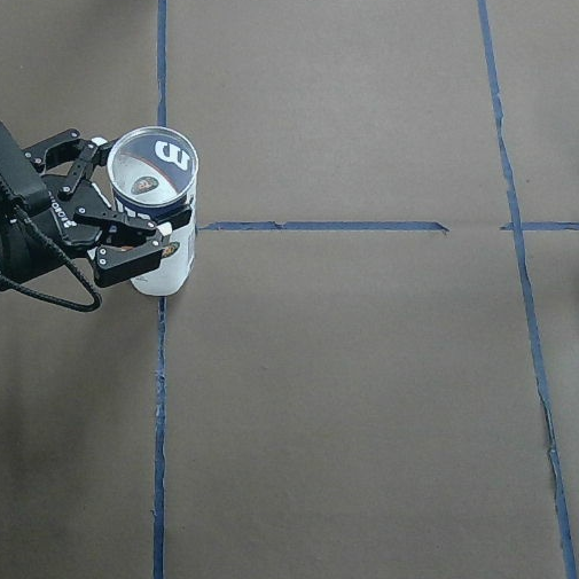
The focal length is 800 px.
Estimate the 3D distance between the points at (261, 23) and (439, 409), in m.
0.52
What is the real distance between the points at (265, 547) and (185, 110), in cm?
50.6
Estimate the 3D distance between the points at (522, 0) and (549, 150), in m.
0.22
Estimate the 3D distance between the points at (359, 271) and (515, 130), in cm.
26.3
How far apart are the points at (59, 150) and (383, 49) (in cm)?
48.7
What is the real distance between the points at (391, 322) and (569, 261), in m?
0.22
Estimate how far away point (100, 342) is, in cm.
85.1
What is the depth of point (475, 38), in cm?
98.9
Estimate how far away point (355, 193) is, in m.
0.91
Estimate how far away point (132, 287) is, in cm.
86.3
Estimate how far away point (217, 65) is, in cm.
97.6
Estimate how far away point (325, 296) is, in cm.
86.9
